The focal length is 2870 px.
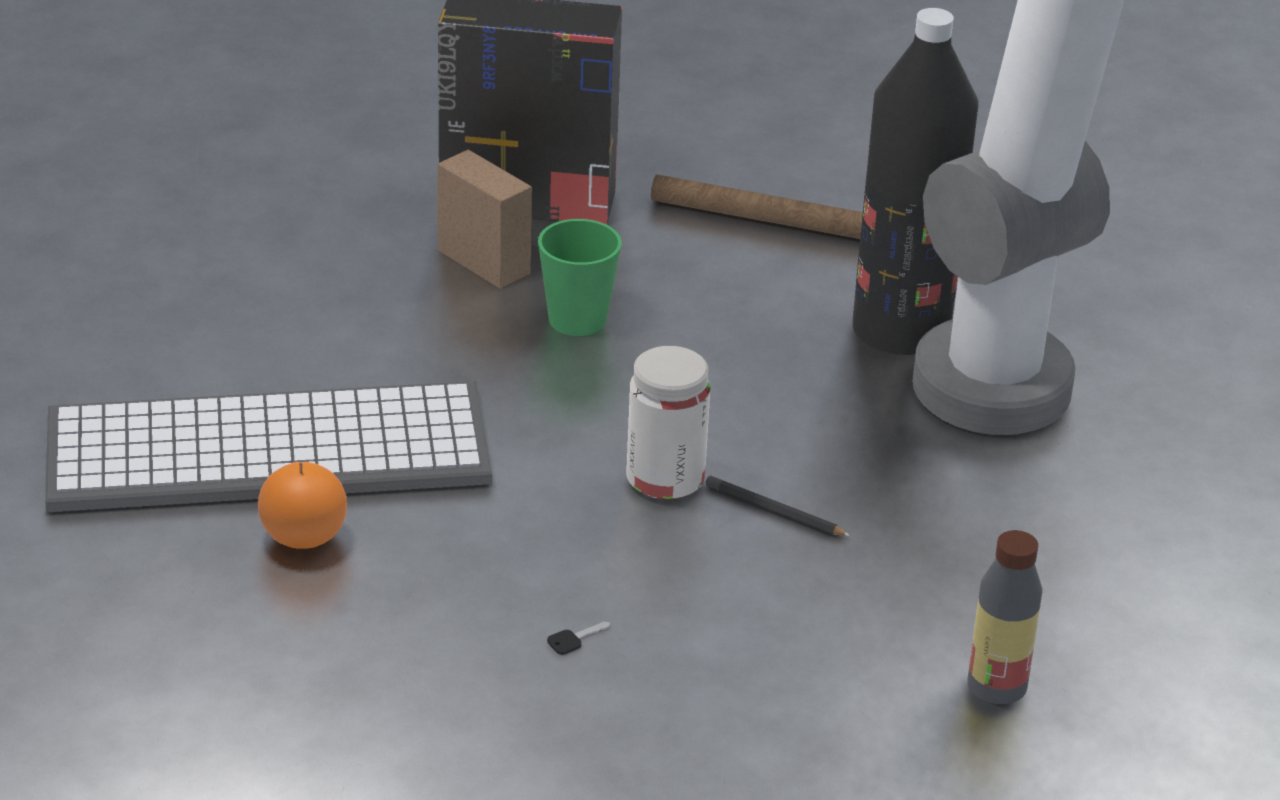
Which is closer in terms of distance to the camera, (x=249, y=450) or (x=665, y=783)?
(x=665, y=783)

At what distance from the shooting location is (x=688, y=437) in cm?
229.5

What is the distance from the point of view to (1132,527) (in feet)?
7.634

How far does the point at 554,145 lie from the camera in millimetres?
2618

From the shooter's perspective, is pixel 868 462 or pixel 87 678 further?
pixel 868 462

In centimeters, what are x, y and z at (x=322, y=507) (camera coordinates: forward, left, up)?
(223.2, 24.7, -8.4)

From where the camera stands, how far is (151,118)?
9.153 feet

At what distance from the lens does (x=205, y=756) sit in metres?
2.073

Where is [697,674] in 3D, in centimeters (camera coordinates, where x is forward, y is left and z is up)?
(216.4, -4.3, -20.7)

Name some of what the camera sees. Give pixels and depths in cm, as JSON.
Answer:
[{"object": "box", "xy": [484, 218], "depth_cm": 254.5}]

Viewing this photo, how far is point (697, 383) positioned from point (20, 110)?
2.870ft

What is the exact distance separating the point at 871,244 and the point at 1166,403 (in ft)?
0.947

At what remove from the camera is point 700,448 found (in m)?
2.313

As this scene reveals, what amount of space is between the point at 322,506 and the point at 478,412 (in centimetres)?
21.3

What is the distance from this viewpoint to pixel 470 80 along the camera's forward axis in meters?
2.589

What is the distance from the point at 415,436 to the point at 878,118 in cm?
47.0

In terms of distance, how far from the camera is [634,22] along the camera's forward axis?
2.980 metres

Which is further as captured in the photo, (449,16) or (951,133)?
(449,16)
